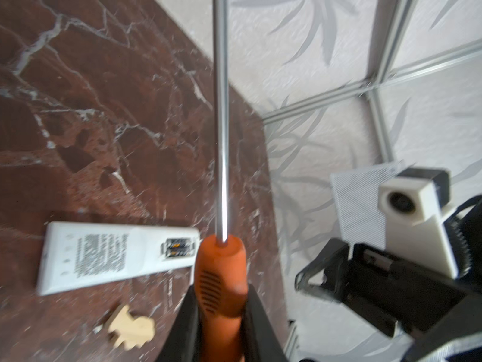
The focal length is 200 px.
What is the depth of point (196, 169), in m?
0.358
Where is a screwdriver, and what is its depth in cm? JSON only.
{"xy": [220, 287], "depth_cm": 7.4}
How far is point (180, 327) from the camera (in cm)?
6.9
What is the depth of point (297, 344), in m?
0.706
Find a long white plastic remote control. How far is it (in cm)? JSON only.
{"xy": [92, 254], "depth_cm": 17.5}
